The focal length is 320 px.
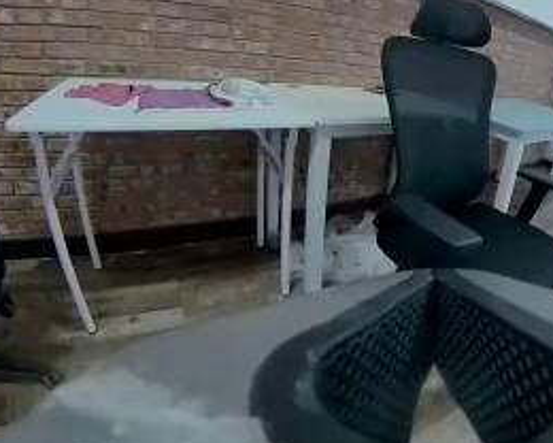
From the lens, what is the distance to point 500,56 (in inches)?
64.22

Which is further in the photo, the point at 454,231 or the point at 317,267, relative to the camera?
the point at 317,267

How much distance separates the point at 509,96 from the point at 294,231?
188.1 cm

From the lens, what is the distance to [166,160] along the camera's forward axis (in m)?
1.44

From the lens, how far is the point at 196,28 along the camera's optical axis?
1184 mm

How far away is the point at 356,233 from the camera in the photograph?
1.52 meters

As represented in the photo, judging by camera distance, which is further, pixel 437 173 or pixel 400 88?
pixel 437 173

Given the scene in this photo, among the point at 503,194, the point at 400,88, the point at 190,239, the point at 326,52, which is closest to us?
the point at 400,88

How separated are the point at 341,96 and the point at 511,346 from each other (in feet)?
4.17

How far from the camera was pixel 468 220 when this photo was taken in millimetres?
945

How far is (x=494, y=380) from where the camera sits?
0.255 feet

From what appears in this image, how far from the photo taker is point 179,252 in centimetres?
160.2

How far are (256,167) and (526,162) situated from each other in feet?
8.15

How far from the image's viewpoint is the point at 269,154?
1.19 metres

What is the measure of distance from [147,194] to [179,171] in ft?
0.56

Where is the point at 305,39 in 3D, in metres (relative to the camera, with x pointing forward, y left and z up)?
(1.301, -0.077, 0.786)

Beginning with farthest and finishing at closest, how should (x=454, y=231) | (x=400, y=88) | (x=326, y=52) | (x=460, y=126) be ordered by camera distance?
(x=326, y=52) > (x=460, y=126) > (x=400, y=88) > (x=454, y=231)

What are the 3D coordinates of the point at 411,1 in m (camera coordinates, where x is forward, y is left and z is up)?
(1.290, -0.618, 1.121)

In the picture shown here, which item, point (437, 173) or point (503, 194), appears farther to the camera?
point (503, 194)

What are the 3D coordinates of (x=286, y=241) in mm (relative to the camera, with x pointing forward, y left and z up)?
(1237, -33, -72)

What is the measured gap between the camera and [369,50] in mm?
1395

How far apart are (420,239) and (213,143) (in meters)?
1.06

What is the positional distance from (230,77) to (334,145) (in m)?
0.62
